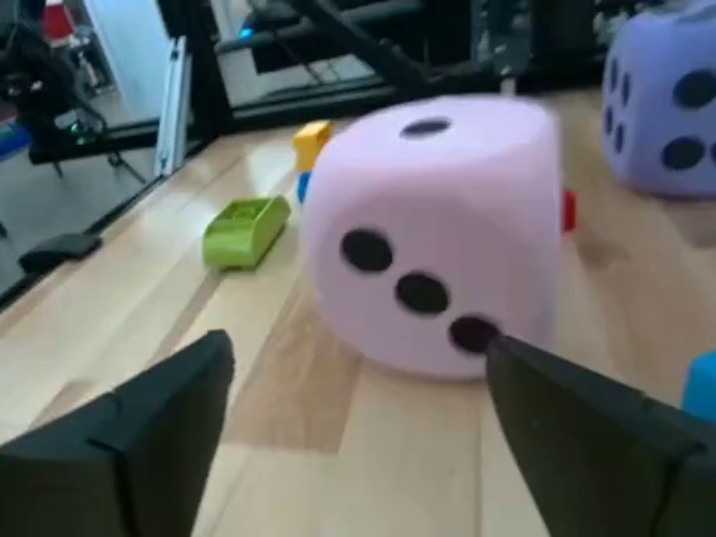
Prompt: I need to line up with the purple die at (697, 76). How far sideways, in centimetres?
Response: 15.4 cm right

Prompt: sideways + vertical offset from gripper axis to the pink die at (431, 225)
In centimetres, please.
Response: 2.3 cm right, then 1.9 cm up

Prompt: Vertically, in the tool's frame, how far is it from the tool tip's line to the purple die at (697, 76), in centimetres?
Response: 6.1 cm up

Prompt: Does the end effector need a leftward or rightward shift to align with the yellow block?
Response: left

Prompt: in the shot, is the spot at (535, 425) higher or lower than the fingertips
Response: lower

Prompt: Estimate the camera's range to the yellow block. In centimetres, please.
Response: approx. 36.7 cm

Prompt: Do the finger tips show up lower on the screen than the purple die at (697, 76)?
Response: yes

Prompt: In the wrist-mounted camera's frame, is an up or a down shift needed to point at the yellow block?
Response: up

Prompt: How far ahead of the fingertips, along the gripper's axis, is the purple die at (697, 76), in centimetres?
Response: approx. 13.0 cm

